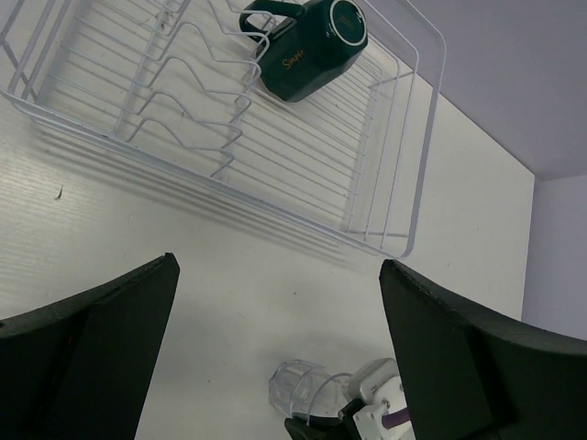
Q1. Compared with the dark green mug at (x=321, y=38), is the dish rack at (x=149, y=80) on the right or the left in the picture?
A1. left

Q2. Would a 13 centimetres advance along the gripper axis leave the fingertips short of the level of the dish rack at (x=149, y=80)?
A2. Yep.

